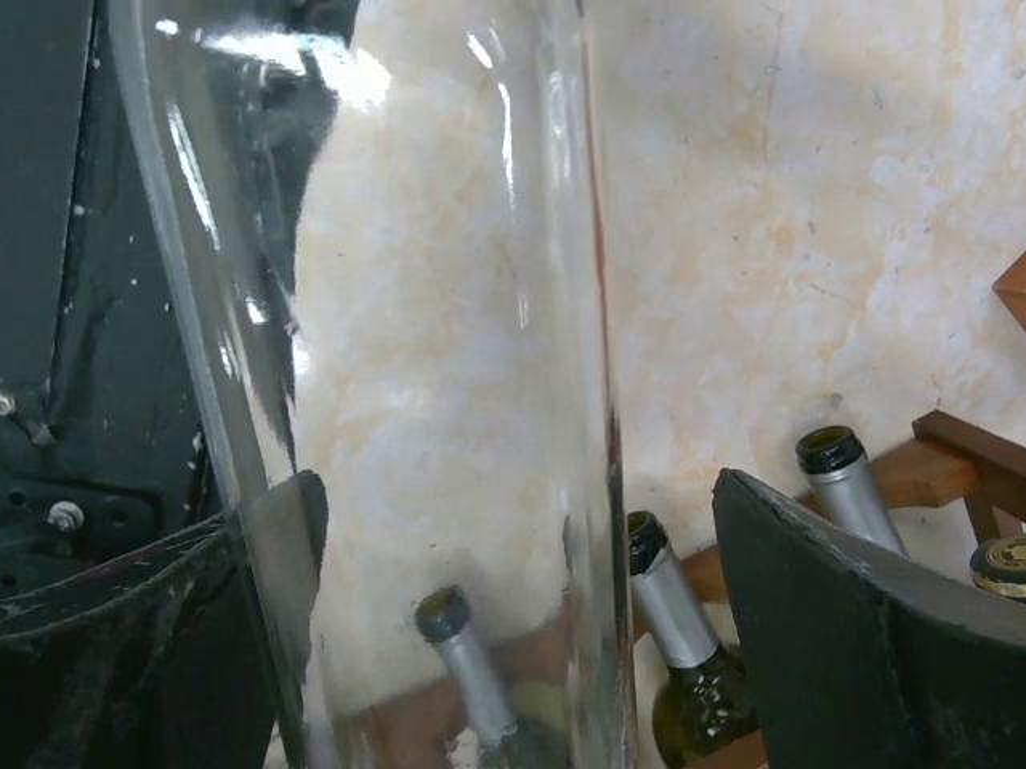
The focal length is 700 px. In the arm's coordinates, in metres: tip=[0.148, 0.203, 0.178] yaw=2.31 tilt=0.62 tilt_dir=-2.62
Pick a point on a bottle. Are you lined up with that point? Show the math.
Bottle: pixel (701, 705)
Spot straight below the gripper: (468, 337)
Offset right in the image ≈ 0.099 m
Offset up in the image ≈ -0.160 m
Image right, in the arm's axes = (cos(yaw), sin(yaw)) = (cos(2.31), sin(2.31)) = (-0.674, 0.739)
Image up, in the arm's axes = (-sin(yaw), cos(yaw)) = (-0.739, -0.674)
Move = offset right * image right + offset up * image up = 0.099 * (-0.674, 0.739) + (-0.160) * (-0.739, -0.674) = (0.052, 0.181) m
Target = tip + move = (0.148, 0.203) + (0.052, 0.181) = (0.200, 0.384) m
Distance to move = sqrt(0.052^2 + 0.181^2) = 0.188 m
Lined up (within 0.02 m)? 0.188 >= 0.02, so no
